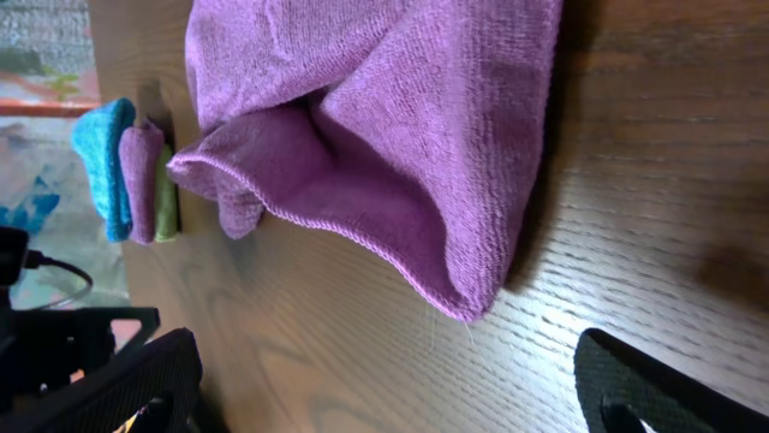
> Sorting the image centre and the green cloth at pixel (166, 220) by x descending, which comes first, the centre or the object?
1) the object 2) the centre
2)
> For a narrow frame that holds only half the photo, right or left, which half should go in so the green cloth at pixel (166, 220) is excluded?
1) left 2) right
2)
